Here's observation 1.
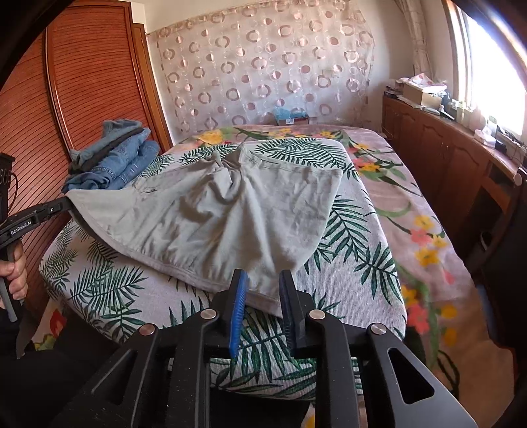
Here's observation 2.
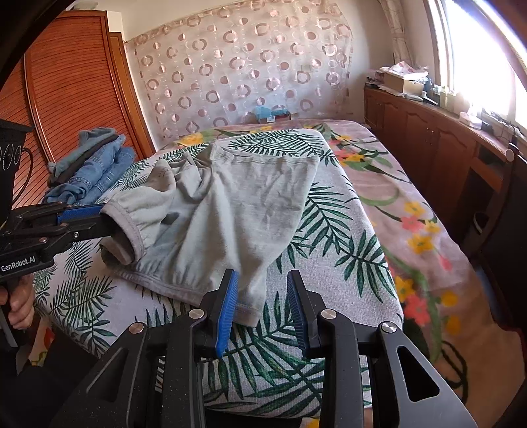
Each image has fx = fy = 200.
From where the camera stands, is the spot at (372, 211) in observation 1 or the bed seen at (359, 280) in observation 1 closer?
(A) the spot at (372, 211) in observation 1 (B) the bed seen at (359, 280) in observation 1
B
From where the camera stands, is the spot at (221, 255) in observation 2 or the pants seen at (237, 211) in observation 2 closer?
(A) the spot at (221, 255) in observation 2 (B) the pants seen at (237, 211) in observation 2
A
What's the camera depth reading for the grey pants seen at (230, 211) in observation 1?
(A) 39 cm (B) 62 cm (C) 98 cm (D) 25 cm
D
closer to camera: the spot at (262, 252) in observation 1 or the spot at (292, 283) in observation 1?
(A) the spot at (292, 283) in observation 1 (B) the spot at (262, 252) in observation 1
A
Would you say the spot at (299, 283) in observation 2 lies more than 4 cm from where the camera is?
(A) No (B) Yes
B
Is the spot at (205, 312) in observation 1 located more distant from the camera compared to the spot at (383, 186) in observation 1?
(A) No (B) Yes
A
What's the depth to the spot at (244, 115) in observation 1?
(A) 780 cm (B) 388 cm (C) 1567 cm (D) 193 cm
D
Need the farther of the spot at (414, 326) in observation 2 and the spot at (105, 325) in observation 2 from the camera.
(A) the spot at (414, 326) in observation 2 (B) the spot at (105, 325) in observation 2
A
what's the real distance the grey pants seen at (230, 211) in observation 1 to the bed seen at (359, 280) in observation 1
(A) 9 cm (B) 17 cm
B
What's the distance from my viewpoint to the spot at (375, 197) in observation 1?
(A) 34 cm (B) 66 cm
B
